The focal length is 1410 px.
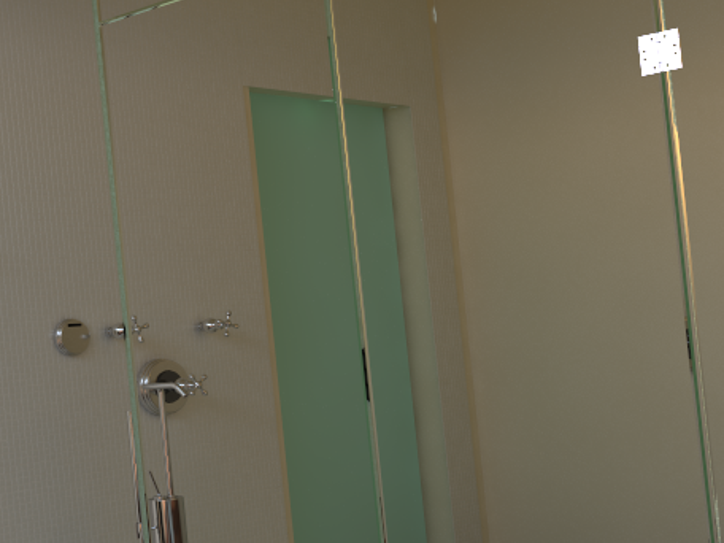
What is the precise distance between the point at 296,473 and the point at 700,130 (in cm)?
110

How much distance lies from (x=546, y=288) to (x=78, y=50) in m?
1.38

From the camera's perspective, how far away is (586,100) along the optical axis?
99.5 inches

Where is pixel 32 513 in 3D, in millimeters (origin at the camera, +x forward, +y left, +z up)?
(3479, 832, -612)

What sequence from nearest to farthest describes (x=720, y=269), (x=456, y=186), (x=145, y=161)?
1. (x=720, y=269)
2. (x=456, y=186)
3. (x=145, y=161)

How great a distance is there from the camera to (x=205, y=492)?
3108mm

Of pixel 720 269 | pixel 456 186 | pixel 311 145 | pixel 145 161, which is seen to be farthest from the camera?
pixel 145 161

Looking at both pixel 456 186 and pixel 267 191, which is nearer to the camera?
pixel 456 186

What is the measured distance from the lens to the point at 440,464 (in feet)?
8.93

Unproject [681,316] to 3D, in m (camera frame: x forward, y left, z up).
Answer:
(2.42, -0.53, -0.08)

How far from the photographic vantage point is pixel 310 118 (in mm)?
2903

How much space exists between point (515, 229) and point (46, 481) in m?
1.47

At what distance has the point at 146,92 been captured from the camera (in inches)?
126

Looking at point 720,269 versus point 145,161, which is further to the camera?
point 145,161

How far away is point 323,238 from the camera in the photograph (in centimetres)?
289

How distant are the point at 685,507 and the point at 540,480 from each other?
0.90ft

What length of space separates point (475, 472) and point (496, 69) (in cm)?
75

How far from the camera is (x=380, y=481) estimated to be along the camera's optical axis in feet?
9.23

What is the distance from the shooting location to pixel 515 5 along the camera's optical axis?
8.59ft

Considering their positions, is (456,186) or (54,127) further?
(54,127)

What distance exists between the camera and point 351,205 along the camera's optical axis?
9.31 feet

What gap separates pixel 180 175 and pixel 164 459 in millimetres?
649

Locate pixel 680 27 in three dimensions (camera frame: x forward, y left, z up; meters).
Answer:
(2.43, -0.53, 0.40)
